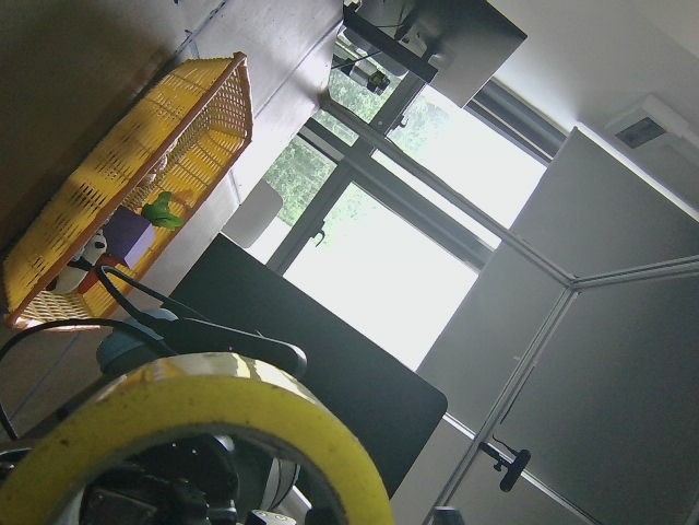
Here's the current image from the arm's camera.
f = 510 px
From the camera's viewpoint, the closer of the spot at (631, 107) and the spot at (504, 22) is the spot at (504, 22).
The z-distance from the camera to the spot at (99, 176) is 22.5 inches.
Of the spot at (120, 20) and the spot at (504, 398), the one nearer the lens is the spot at (120, 20).
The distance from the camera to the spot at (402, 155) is 58.9 inches.
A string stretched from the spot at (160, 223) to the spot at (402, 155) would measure 34.7 inches.
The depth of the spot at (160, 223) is 30.7 inches.
